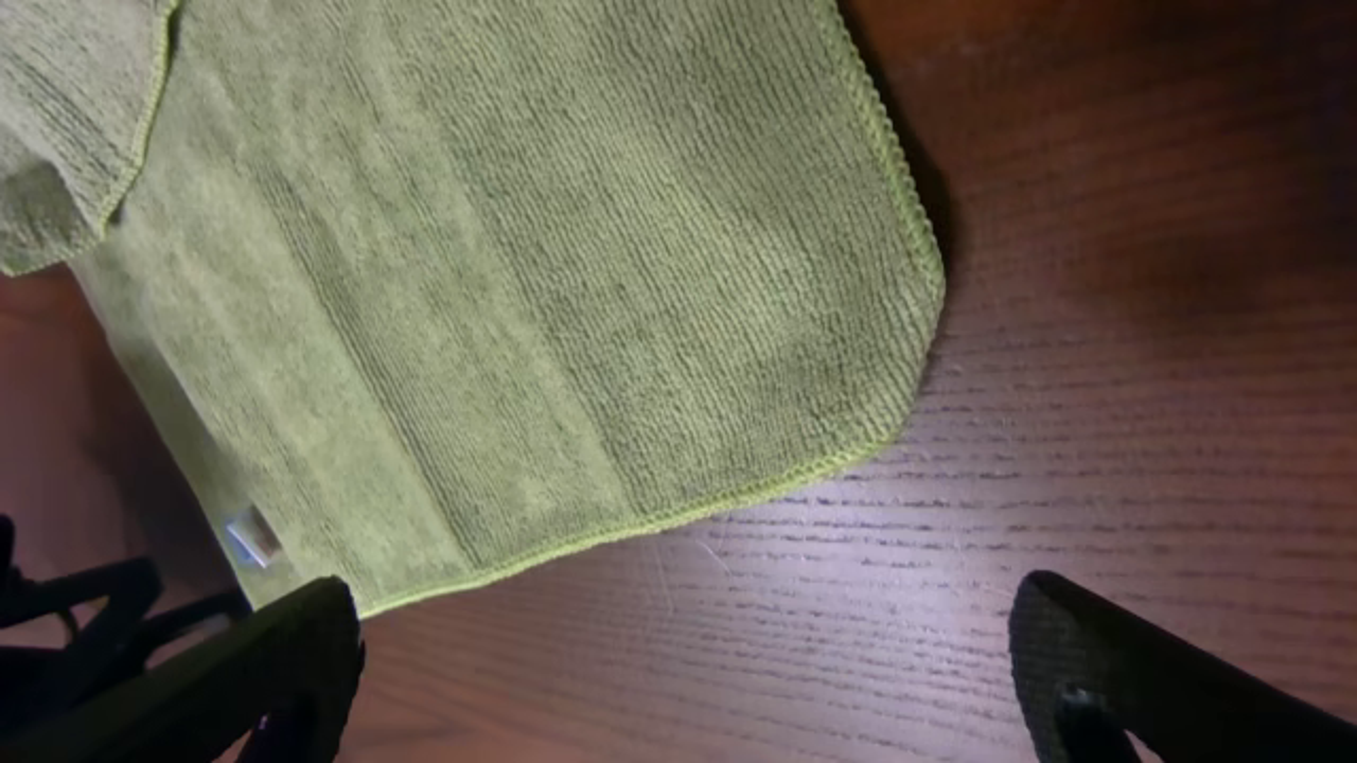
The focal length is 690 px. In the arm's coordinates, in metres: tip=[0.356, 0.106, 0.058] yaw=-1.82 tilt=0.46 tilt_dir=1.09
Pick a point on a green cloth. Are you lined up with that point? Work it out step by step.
Green cloth: pixel (512, 274)
Spot straight below the gripper: (806, 447)
Offset right in the picture ≈ -0.079 m
Offset up in the picture ≈ 0.031 m
Picture right, in the arm's axes = (cos(yaw), sin(yaw)) = (cos(-1.82), sin(-1.82)) = (-0.247, -0.969)
Picture up, in the arm's axes = (-sin(yaw), cos(yaw)) = (0.969, -0.247)
Move = offset right × picture right + offset up × picture up = -0.079 × (-0.247, -0.969) + 0.031 × (0.969, -0.247) = (0.050, 0.069) m
Target = tip + move = (0.356, 0.106) + (0.050, 0.069) = (0.406, 0.175) m
Distance to move = √(0.050² + 0.069²) = 0.085 m
Lined up (within 0.02 m)? 0.085 ≥ 0.02, so no
